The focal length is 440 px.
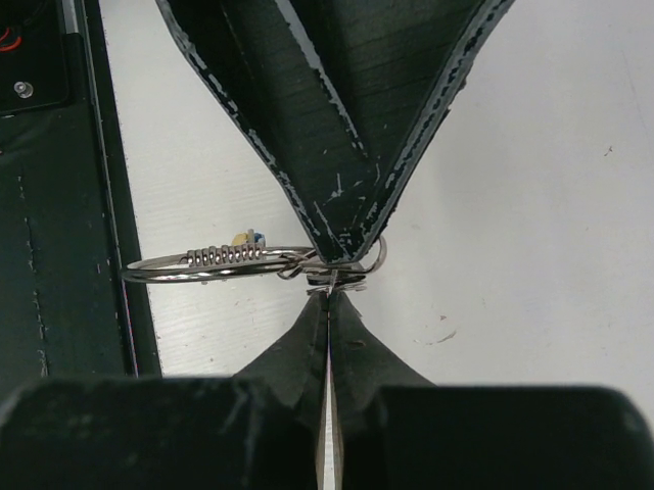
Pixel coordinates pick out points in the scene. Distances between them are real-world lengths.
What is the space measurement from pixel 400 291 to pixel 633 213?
21.2cm

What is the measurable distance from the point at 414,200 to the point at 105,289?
26.6 cm

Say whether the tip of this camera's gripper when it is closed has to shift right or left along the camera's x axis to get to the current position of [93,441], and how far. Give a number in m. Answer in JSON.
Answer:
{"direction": "left", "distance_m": 0.017}

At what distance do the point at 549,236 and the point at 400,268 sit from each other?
13.0 centimetres

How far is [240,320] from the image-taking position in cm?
35.9

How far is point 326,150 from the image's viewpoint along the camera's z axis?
0.106 metres

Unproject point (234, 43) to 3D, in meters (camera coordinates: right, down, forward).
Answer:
(-0.020, -0.044, 0.096)

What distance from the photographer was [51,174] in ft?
1.219

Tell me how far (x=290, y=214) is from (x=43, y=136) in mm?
221

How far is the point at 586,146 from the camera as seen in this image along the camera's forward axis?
14.84 inches

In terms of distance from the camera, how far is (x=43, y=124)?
1.234 feet

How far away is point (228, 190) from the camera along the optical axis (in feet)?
1.218

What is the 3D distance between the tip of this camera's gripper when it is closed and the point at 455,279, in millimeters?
239

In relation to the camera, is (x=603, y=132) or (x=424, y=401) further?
(x=603, y=132)

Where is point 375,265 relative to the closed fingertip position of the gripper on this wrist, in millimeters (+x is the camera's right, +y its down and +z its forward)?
(37, -3, 198)

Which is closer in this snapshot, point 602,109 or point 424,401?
point 424,401

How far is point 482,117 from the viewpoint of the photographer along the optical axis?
14.93 inches

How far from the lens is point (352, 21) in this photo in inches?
3.42

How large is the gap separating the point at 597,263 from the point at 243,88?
0.366 meters

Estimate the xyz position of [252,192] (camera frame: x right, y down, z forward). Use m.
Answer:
(-0.062, -0.044, 0.371)

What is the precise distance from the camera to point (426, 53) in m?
0.085

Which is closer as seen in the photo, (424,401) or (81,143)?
(424,401)

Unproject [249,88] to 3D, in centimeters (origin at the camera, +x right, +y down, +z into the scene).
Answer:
(-1.8, -3.6, 10.1)

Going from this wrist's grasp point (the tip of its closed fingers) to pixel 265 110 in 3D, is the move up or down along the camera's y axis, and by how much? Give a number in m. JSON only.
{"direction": "up", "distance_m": 0.051}

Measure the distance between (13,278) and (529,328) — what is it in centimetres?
42.6

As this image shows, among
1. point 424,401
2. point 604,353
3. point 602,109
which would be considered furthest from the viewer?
point 602,109

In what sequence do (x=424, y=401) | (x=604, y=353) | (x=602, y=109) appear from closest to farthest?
(x=424, y=401), (x=604, y=353), (x=602, y=109)
